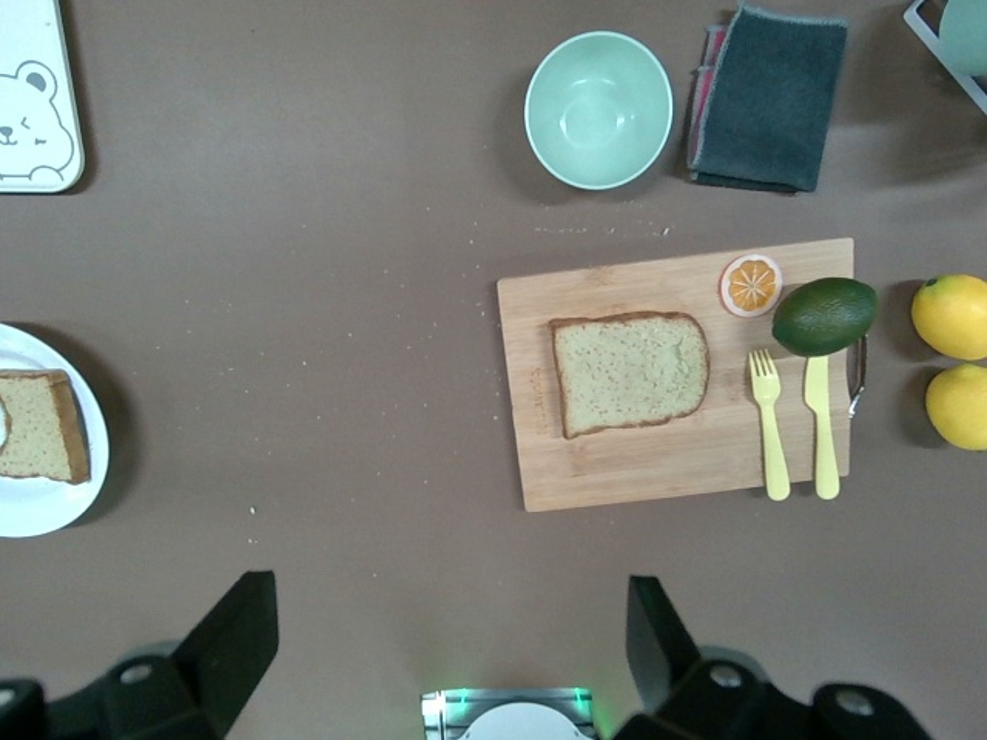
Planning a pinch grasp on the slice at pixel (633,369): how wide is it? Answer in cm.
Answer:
13.9 cm
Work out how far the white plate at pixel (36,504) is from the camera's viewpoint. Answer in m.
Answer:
0.606 m
